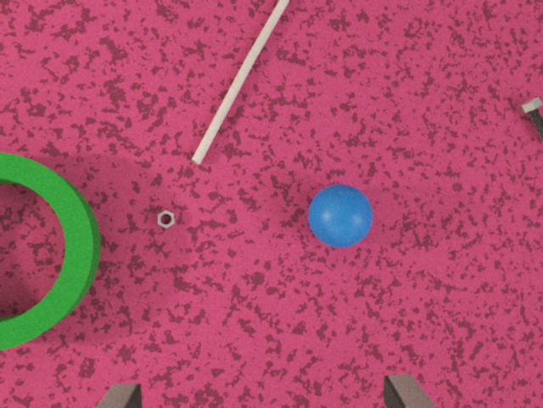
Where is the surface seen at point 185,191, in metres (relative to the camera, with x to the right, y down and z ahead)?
(-0.054, -0.008, 0.269)

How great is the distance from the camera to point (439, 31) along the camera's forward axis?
1.045 ft

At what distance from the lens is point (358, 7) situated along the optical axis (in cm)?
30.6

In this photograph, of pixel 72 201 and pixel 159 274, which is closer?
pixel 72 201

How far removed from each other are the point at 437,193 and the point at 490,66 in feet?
0.360

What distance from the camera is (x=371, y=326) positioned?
287 mm

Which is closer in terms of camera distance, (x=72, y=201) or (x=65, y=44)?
(x=72, y=201)

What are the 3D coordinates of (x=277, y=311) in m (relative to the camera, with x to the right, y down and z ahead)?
(0.004, 0.069, 0.275)

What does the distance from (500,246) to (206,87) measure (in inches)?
9.38

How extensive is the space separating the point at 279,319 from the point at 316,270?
0.039 meters

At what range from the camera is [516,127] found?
326 millimetres

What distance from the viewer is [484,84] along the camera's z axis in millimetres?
323

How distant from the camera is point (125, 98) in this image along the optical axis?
26.6 centimetres

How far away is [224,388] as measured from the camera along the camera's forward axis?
26.4 centimetres

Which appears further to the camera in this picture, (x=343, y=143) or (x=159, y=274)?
(x=343, y=143)

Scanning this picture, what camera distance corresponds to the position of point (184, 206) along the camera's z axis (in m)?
0.268

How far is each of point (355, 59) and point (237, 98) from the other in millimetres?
90
